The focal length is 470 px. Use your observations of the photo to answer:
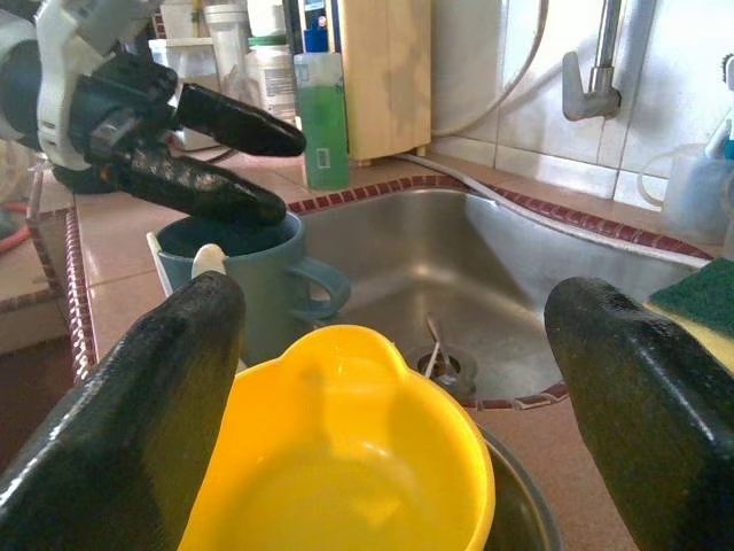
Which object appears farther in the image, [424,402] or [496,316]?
[496,316]

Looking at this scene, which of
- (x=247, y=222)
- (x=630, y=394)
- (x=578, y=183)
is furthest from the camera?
(x=578, y=183)

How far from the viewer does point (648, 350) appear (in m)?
0.067

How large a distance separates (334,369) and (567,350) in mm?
127

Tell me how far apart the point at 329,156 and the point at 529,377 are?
36.5 cm

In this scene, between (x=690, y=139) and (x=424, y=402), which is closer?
(x=424, y=402)

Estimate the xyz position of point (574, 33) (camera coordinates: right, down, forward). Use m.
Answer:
(0.237, -0.271, 0.529)

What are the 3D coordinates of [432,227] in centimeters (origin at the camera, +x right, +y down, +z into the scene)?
(9.3, -6.0, 66.2)

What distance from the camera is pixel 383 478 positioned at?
0.184 meters

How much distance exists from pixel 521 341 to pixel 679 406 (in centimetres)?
52.5

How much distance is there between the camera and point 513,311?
0.599 m

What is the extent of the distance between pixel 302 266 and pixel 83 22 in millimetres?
146

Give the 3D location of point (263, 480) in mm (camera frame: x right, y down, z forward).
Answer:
(-42, 84, 184)

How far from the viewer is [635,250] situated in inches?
16.88

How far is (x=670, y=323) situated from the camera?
71 millimetres

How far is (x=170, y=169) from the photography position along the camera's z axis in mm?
223

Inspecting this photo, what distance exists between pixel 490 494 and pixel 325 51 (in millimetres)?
558

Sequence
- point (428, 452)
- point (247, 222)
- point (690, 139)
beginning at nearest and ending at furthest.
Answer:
point (428, 452) → point (247, 222) → point (690, 139)

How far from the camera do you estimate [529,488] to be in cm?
18.0

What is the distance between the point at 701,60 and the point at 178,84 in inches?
18.34

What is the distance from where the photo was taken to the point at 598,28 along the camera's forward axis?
0.503m

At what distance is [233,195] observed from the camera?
22.7 centimetres

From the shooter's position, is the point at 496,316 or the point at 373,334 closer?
the point at 373,334
